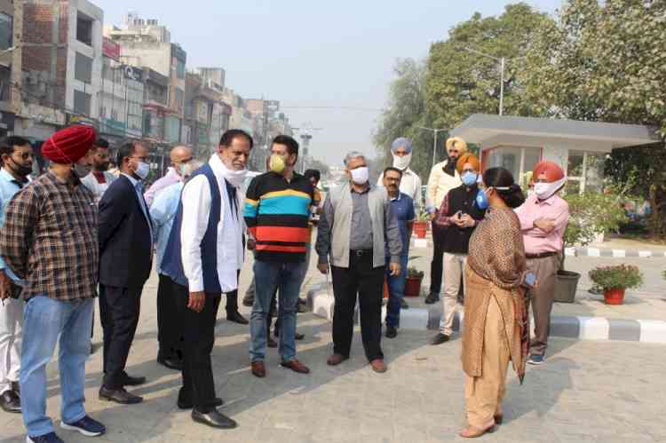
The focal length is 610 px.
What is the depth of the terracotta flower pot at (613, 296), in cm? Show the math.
Edge pixels: (603, 295), (624, 295)
Physical size ≈ 28.0 cm
Size in the image = 624 − 603 = 21 px
Depth = focal length × physical size / size in the image = 610 × 28.0 / 21 = 813.3 cm
